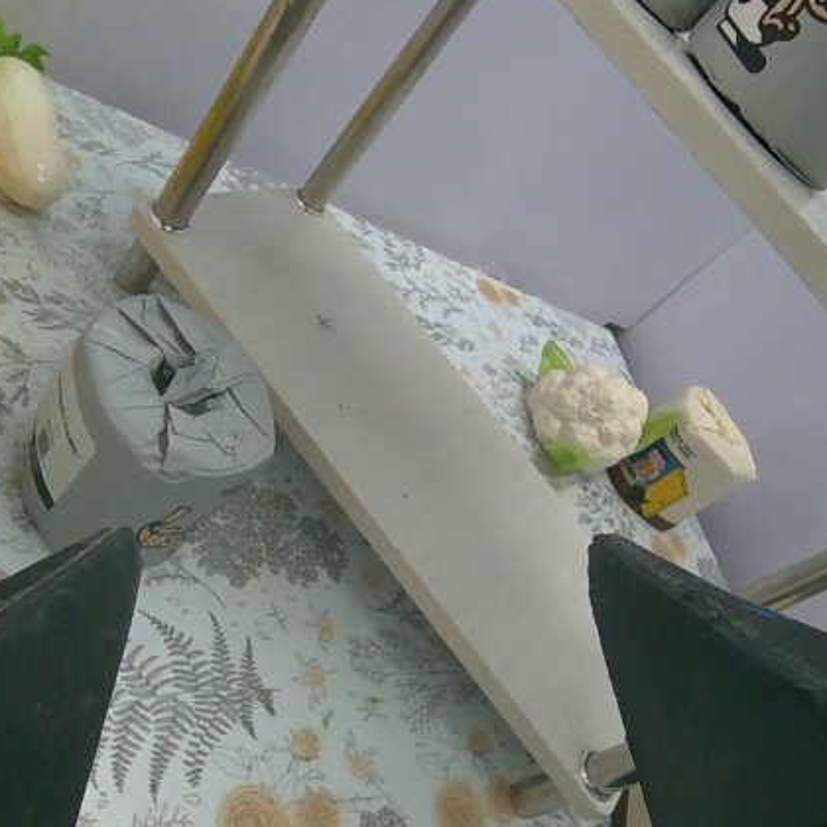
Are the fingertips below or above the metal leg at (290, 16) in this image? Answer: The fingertips appear below the metal leg at (290, 16) in the image.
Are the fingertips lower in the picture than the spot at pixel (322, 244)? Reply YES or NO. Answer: YES.
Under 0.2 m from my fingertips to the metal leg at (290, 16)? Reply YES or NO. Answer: NO
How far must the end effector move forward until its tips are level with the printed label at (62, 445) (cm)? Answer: 16.7 cm along the approach axis.
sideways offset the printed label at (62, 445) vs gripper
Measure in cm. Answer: Around 15.2 cm to the left.
